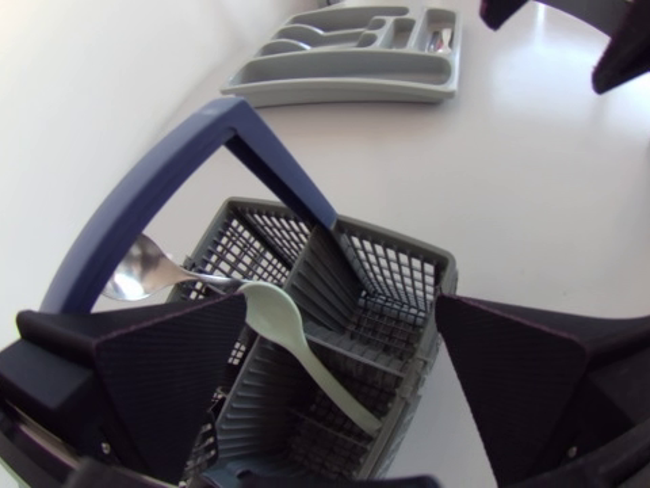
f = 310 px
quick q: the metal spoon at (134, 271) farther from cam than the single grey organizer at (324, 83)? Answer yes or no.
No.

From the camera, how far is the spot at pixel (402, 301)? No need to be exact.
The estimated depth of the spot at pixel (402, 301) from the camera is 221 mm.

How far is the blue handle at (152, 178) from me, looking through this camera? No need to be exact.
The blue handle at (152, 178) sits 68 mm from the camera.

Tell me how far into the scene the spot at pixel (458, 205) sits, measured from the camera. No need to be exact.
The distance between the lens and the spot at pixel (458, 205) is 268 mm.

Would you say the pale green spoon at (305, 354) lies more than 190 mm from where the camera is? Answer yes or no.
No.

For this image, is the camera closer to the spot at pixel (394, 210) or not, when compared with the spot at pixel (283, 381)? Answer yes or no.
No.

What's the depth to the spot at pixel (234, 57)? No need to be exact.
Relative to the camera, the spot at pixel (234, 57) sits at a depth of 645 mm.

